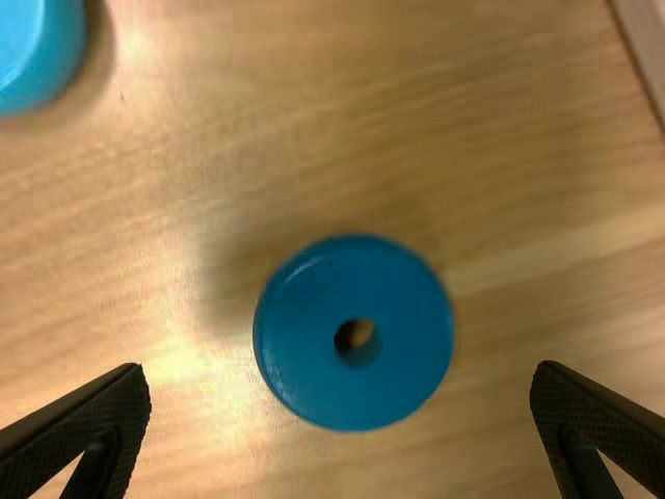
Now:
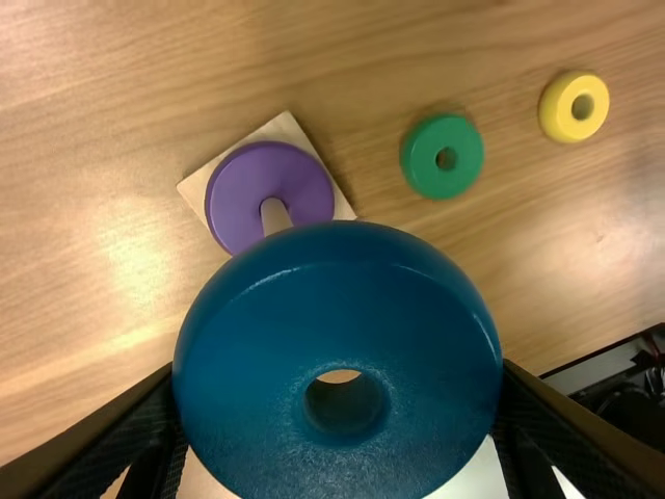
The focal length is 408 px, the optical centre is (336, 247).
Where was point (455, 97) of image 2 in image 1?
out of view
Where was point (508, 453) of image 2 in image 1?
on the gripper
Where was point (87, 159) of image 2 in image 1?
out of view
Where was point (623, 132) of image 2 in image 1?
out of view
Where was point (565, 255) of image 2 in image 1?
out of view
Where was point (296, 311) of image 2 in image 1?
moved
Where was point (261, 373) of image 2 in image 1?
moved
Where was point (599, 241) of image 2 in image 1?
out of view
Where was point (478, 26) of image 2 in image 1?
out of view
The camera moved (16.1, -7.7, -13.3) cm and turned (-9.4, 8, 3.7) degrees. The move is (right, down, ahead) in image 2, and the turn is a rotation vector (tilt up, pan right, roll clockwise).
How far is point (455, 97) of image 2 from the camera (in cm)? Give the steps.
Match in image 1: out of view, so can't triangulate
Depth by eye ≈ 28.5 cm
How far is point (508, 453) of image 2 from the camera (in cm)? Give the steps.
Match in image 1: it moves with the camera, so can't triangulate
Depth by eye ≈ 7.2 cm
